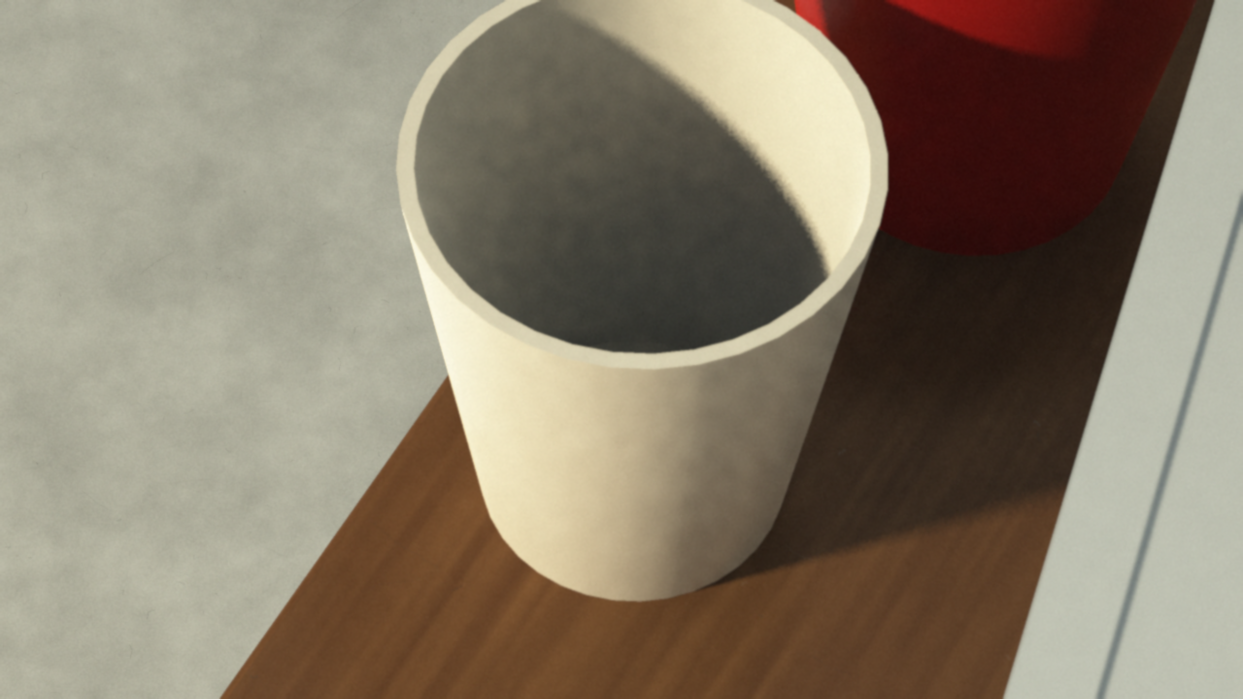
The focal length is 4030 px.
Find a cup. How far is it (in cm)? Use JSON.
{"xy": [639, 246], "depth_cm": 76.2}
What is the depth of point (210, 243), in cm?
181.4
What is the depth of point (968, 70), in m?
0.734
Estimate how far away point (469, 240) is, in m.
0.731
